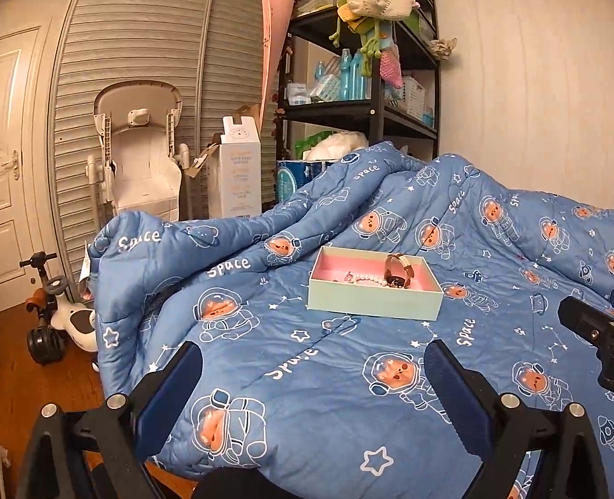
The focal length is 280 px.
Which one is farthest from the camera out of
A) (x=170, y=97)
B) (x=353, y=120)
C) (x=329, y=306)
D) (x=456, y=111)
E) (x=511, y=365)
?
(x=456, y=111)

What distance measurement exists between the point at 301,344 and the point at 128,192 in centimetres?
121.8

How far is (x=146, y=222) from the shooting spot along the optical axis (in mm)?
376

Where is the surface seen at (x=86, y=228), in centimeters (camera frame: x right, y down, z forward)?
(-111.6, -12.2, 107.5)

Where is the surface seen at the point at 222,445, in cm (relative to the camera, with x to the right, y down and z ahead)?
(-7.9, 17.9, 20.0)

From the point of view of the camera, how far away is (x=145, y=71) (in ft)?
3.569

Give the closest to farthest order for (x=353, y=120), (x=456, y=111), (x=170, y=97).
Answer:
1. (x=353, y=120)
2. (x=170, y=97)
3. (x=456, y=111)

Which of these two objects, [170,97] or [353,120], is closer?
[353,120]

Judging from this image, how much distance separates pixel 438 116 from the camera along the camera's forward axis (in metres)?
1.358

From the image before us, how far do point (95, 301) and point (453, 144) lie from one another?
5.614 ft

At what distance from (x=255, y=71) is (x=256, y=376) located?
1.971 metres

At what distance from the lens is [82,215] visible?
41.16 inches

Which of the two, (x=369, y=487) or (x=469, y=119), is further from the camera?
(x=469, y=119)

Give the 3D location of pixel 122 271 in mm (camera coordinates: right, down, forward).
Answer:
(-260, 28, 327)

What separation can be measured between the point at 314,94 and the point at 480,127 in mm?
958

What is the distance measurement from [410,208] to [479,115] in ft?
3.883

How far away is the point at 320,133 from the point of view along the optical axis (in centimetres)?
175.0

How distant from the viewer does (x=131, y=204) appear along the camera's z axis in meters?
1.053

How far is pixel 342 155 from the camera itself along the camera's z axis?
94.2 centimetres

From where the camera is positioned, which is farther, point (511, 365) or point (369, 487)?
point (511, 365)

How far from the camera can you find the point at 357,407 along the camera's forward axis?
224 mm

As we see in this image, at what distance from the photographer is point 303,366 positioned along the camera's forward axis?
28.0 cm

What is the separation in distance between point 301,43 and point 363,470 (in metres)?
2.499
